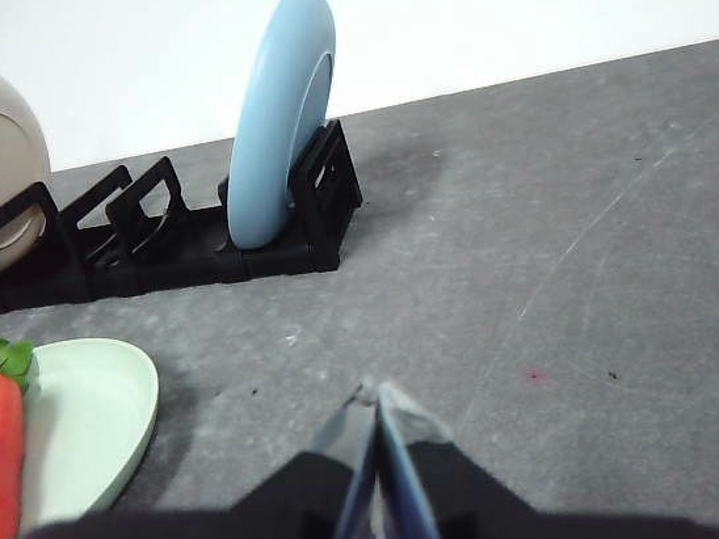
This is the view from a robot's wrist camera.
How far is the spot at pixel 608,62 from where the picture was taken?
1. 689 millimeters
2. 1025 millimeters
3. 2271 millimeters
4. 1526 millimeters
1
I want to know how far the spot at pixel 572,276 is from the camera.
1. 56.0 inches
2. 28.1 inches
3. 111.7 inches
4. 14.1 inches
4
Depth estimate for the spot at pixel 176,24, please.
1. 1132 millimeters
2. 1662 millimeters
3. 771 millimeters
3
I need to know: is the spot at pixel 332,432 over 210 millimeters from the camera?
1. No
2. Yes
1
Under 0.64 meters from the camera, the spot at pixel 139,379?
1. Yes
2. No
1
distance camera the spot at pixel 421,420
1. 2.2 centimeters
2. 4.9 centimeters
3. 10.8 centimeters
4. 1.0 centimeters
3
